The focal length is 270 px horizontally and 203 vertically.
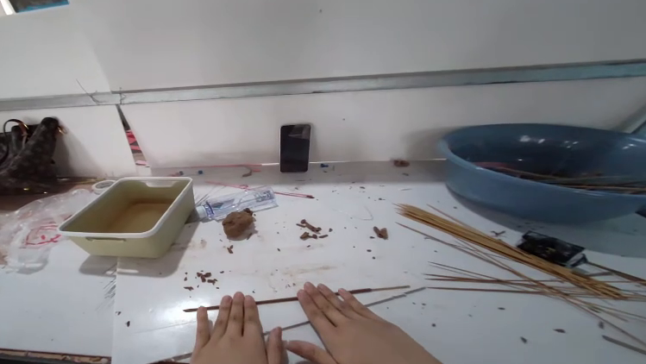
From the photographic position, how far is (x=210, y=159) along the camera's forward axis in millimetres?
799

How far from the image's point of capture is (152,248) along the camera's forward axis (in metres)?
0.369

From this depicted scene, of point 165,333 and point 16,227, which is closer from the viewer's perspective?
point 165,333

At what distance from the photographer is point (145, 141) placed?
0.705 m

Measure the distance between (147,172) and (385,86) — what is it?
0.688m

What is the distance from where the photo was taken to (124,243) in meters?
0.350

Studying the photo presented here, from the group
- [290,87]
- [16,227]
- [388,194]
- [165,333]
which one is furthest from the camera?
[388,194]

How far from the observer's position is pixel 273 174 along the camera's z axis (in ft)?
2.599

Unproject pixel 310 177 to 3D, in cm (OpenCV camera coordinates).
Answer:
(-3.9, -1.7, 79.1)

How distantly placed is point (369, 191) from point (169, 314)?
57.5 centimetres

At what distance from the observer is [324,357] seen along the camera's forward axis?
0.272 m

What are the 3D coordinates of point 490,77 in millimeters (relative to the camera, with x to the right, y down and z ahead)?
(317, -275, 763)

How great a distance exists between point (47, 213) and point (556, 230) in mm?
1023

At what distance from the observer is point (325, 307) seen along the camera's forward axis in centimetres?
35.5

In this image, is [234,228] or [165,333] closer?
[165,333]

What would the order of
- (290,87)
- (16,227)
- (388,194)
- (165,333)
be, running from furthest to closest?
(388,194) → (290,87) → (16,227) → (165,333)

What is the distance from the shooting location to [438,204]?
0.712m

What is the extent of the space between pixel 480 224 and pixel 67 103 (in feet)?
3.320

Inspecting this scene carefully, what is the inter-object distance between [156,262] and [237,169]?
48.5 centimetres

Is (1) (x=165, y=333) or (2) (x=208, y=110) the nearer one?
(1) (x=165, y=333)

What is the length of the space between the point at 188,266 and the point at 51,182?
61.7 centimetres

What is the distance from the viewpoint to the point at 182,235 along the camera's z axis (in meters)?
0.468

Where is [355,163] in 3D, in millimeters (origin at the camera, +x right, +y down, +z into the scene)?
(84, -69, 902)
